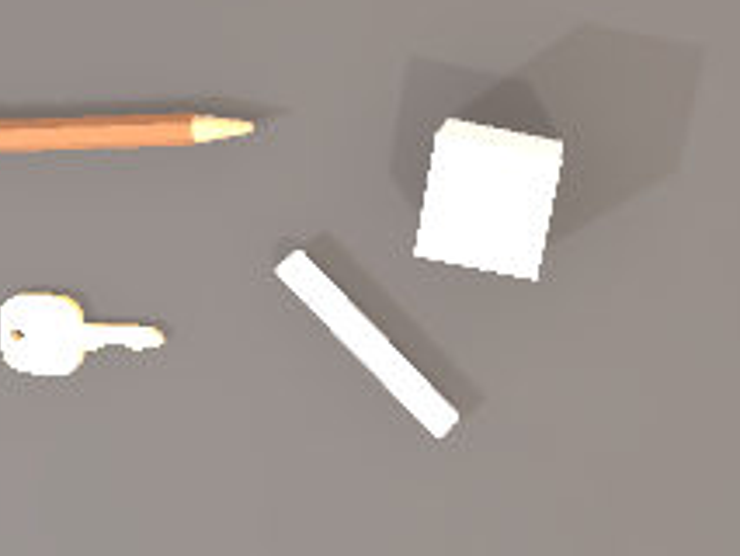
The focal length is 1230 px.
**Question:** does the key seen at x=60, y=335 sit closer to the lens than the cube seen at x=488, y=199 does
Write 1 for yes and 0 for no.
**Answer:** 0

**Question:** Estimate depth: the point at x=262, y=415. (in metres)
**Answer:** 0.366 metres

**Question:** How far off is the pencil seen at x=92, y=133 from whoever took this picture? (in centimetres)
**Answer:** 34.3 centimetres

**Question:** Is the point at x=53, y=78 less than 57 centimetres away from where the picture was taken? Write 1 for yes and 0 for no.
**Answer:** 1

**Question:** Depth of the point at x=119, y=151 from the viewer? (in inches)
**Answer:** 13.9 inches

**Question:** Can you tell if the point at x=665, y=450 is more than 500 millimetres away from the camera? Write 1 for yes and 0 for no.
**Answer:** 0

